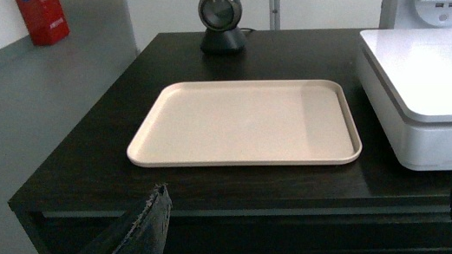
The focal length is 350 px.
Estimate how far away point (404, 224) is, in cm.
38.9
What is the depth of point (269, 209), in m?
0.39
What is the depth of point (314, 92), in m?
0.59
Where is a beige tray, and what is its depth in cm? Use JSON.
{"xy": [223, 123], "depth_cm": 51.4}
